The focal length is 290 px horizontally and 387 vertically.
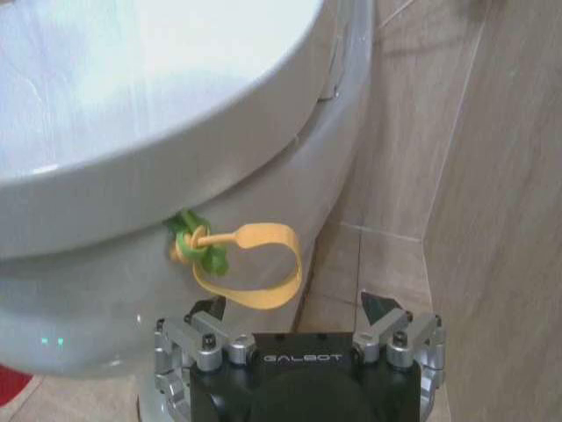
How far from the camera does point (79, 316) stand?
0.203 m

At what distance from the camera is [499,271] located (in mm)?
445

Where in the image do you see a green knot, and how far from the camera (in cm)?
(194,243), 20.5 cm

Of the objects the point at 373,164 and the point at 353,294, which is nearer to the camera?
the point at 353,294

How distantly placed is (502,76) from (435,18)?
218 millimetres

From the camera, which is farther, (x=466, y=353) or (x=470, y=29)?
(x=470, y=29)

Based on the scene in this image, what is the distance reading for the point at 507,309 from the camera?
408mm

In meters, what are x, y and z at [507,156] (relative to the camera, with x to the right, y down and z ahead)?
(0.375, -0.075, 0.468)

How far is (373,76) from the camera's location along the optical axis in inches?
29.64

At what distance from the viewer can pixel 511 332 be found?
1.288 feet

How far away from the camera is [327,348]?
13.3 centimetres

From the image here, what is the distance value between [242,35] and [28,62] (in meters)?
0.181

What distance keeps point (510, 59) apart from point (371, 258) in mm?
467

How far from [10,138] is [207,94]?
124mm

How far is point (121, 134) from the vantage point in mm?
180

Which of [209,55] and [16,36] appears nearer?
[209,55]

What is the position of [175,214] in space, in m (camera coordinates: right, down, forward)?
(-0.077, -0.001, 0.203)

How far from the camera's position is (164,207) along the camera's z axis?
0.642ft
